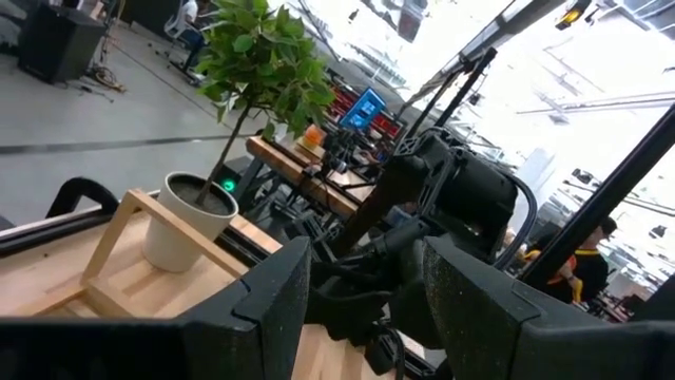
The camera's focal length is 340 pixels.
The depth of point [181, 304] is 21.5 inches.
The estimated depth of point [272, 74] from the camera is 18.8 inches.
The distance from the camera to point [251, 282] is 2.8 inches.
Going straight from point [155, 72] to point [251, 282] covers 232.2 inches.
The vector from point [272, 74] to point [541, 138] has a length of 203.0 inches.
